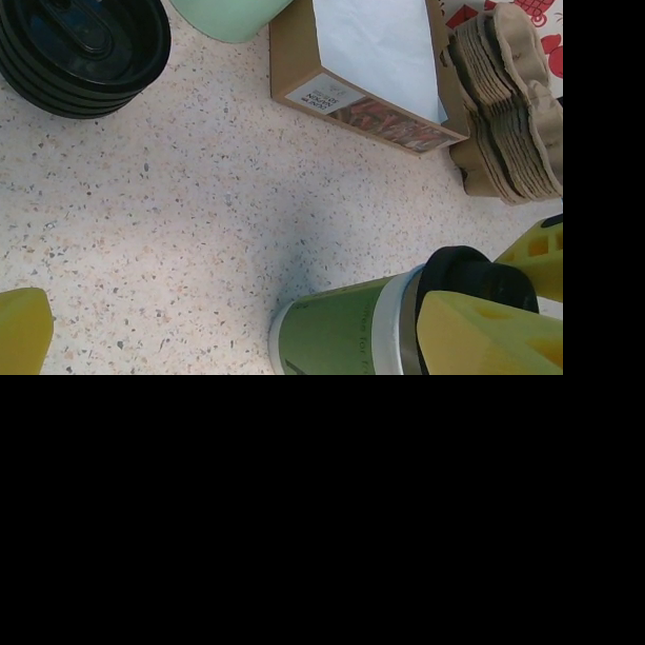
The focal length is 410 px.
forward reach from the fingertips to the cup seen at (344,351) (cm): 7.6
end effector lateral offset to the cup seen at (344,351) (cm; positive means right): 5.7
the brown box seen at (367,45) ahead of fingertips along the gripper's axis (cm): 35.5
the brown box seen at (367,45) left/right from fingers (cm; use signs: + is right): 13.2
